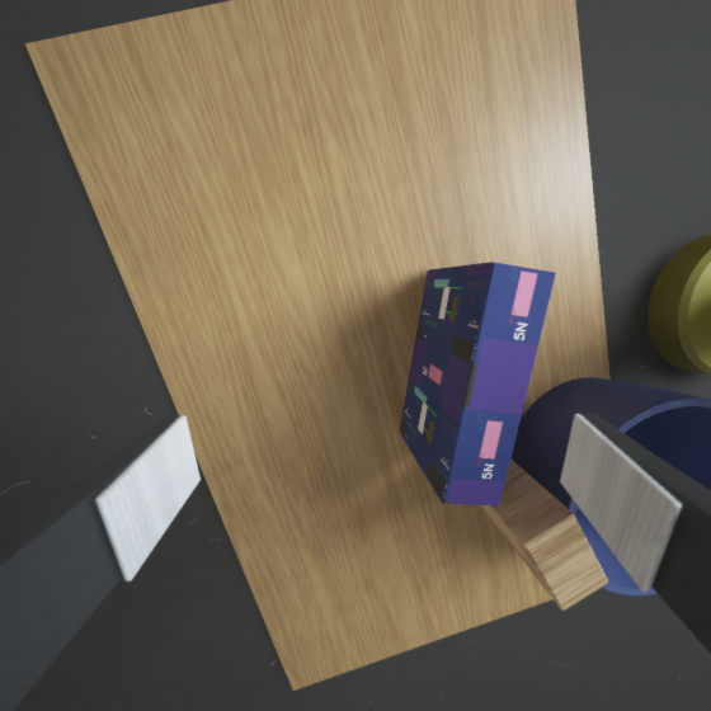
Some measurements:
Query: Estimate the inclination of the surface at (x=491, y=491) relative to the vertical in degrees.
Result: 90°.
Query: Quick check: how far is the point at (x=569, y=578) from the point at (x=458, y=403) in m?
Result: 0.08 meters.
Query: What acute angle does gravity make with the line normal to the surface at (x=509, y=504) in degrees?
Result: 90°.
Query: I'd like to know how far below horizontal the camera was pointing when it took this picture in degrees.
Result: 76°.
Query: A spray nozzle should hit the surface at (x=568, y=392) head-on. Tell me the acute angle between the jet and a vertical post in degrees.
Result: 82°.
